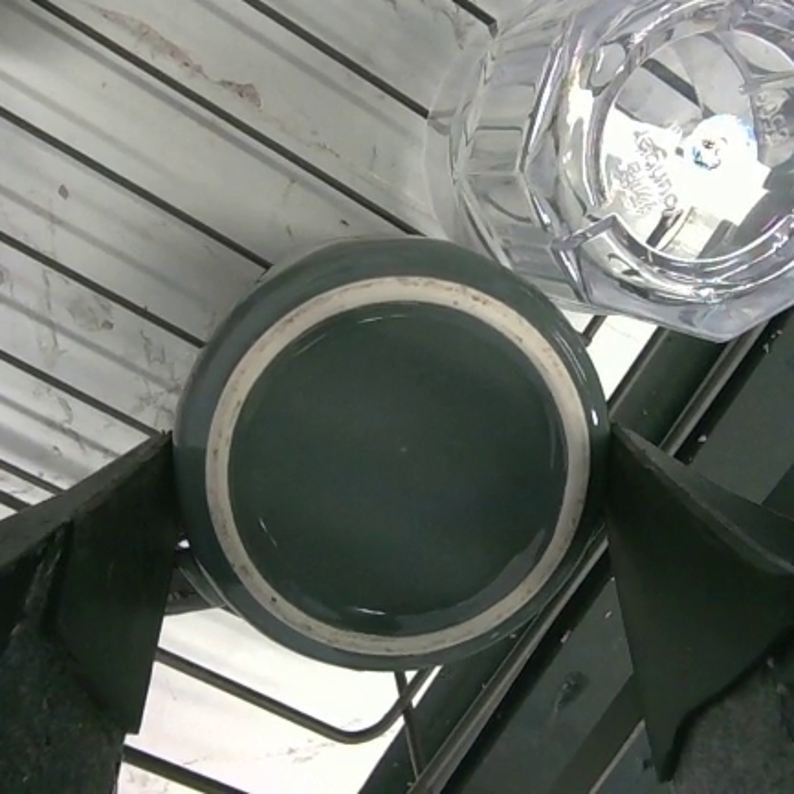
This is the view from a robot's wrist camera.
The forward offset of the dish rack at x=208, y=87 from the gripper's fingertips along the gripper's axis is 11.8 cm.
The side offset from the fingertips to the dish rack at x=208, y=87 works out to 5.7 cm left.
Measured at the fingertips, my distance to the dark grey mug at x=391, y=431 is 2.4 cm.
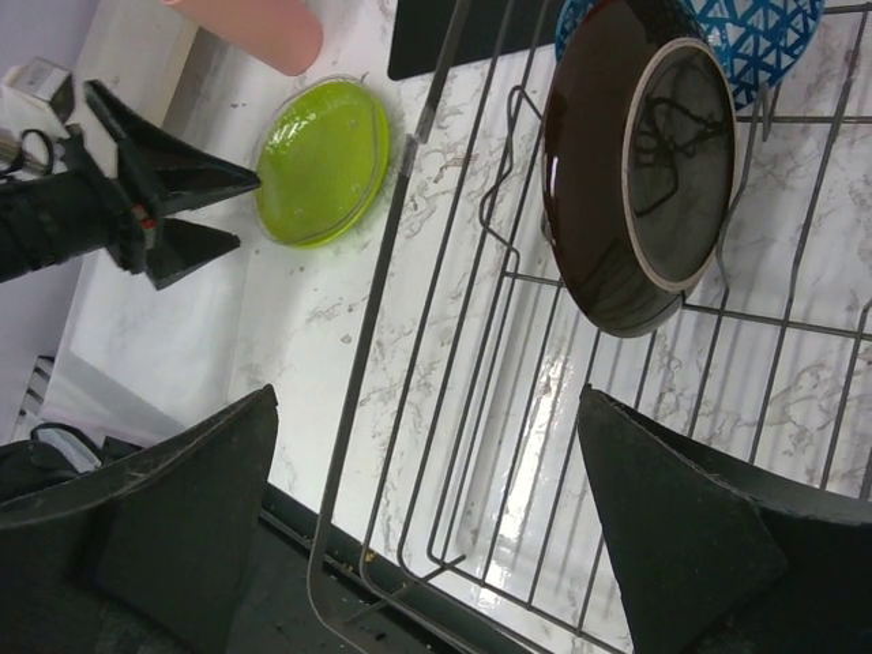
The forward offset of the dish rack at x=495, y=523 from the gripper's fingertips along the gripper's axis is 4.8 cm.
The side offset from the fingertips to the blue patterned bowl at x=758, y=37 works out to 17.1 cm right.
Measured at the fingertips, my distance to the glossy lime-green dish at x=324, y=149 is 38.3 cm.
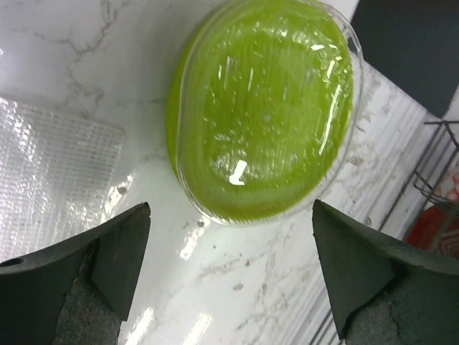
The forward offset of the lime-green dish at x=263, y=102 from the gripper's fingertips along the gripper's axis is 6.7 cm.
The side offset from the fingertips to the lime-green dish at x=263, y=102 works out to 2.1 cm right.
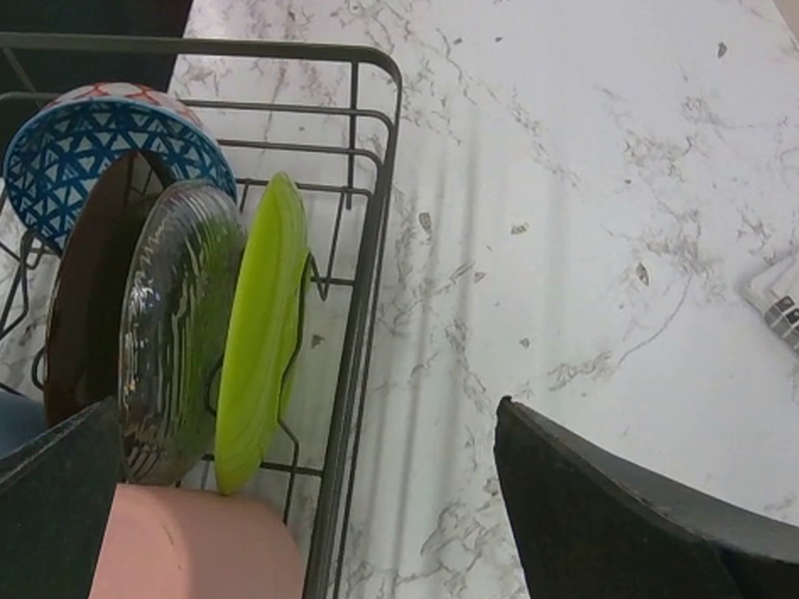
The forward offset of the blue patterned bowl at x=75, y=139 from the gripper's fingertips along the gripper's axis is 20.1 cm.
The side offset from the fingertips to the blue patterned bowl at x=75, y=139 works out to 11.5 cm left.
